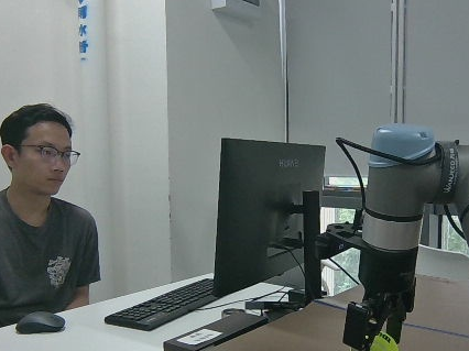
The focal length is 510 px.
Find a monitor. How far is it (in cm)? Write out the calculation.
Position in the image: (271, 182)
Opposite edges: (267, 280), (274, 142)
Size in the image = sqrt((274 - 267)^2 + (280 - 142)^2) = 138 px
Real size: about 31.5 cm
Distance from the camera = focal length * real size / size in the image = 510 * 31.5 / 138 = 116.4 cm
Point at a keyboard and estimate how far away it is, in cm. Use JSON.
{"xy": [161, 309], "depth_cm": 129.4}
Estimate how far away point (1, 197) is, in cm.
147.9
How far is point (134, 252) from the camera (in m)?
2.394
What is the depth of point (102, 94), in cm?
233.9
